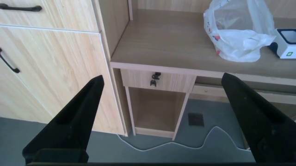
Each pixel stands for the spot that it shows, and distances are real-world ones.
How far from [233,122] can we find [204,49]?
0.77 m

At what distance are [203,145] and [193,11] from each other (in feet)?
2.66

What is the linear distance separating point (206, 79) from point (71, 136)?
0.58 metres

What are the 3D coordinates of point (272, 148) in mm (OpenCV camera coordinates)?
(63, 32, 78)

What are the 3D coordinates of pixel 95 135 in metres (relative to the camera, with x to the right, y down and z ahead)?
(-0.349, 0.329, 1.012)

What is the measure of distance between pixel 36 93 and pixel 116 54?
48.0 centimetres

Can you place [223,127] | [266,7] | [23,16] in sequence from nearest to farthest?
[23,16] → [266,7] → [223,127]

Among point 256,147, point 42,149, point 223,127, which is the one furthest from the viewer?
point 223,127

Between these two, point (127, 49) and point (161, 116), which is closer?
point (127, 49)

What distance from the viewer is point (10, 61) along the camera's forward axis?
0.59 metres

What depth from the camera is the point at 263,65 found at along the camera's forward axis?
539mm

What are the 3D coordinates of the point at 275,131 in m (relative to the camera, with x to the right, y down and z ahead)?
(0.063, 0.023, 0.076)

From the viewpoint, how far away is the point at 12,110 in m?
0.91

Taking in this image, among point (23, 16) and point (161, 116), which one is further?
point (161, 116)

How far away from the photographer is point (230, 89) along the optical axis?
0.383ft

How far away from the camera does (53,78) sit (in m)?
0.63

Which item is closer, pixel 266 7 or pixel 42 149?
pixel 42 149

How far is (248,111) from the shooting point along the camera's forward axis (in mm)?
96

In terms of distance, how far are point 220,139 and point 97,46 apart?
97.0 centimetres

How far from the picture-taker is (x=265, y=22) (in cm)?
51.7

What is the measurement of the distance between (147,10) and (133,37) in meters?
0.26

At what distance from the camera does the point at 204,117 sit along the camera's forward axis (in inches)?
43.88

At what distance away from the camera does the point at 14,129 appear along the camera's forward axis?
3.283ft
